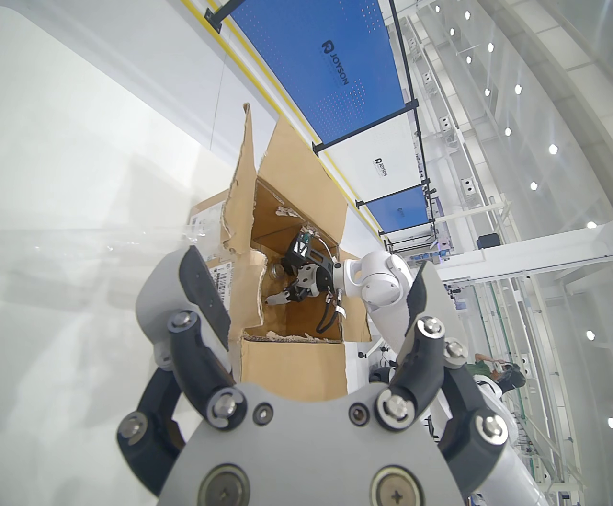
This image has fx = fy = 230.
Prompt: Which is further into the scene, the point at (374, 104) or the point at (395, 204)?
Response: point at (395, 204)

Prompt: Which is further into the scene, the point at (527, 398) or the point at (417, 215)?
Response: point at (527, 398)

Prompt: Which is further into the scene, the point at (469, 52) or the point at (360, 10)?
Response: point at (469, 52)

